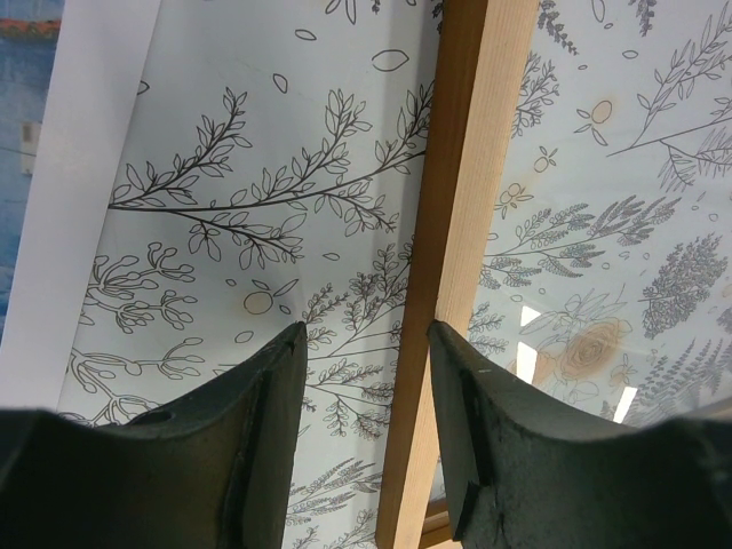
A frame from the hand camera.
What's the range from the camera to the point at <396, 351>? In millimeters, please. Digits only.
179
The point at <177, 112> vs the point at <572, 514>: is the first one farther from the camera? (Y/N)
Y
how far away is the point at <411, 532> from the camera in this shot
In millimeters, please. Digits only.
217
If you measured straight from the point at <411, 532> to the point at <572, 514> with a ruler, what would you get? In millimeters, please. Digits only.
191
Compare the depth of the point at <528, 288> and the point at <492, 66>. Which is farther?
point at <528, 288>
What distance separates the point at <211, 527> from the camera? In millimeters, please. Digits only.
67
